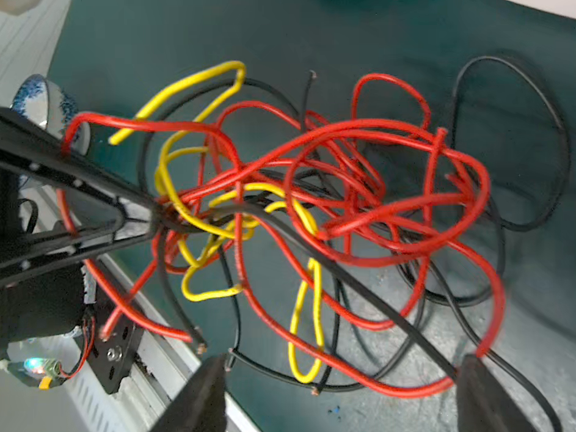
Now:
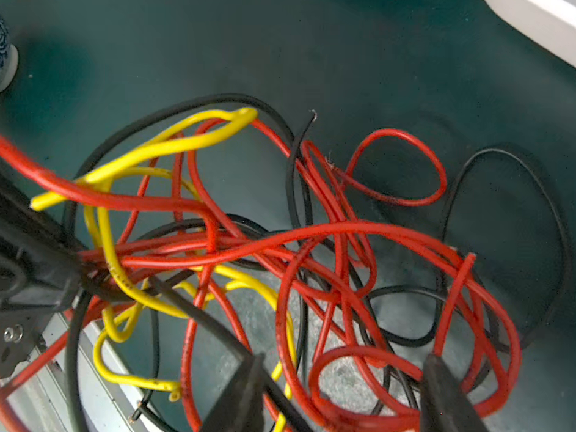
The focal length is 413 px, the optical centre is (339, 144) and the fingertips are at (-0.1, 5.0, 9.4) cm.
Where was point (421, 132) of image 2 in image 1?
[405, 77]
